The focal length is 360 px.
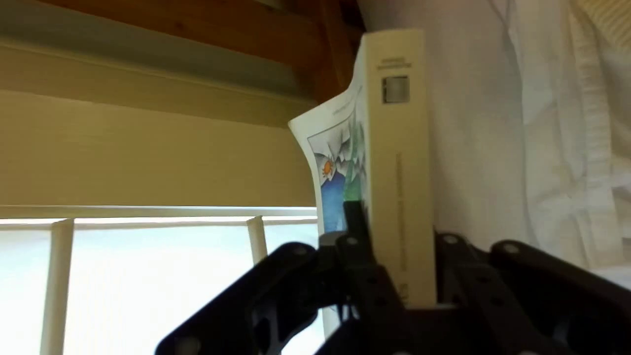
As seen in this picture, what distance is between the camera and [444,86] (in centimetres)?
51.2

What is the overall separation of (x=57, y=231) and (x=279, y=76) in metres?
0.430

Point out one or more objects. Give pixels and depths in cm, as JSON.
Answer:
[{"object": "book", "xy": [401, 162], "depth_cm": 11.8}]

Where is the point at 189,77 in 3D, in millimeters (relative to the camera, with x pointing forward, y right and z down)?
(579, -206, -164)

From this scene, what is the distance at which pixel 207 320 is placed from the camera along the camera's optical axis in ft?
0.292

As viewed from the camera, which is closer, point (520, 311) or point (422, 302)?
point (520, 311)

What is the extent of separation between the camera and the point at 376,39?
0.116 meters

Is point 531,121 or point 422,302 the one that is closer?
point 422,302

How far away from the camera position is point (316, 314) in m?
0.124

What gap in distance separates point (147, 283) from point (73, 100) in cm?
24.9

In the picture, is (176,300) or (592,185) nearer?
(592,185)

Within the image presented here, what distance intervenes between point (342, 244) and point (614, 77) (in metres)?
0.380

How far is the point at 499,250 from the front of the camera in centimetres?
12.0

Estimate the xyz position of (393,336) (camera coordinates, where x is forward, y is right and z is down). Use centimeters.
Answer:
(7.5, 1.6, 3.2)

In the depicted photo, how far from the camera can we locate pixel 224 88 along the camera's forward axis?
60.5 centimetres

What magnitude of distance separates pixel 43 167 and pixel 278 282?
432mm

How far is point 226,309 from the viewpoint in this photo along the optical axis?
92 mm

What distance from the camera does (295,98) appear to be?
2.227 feet
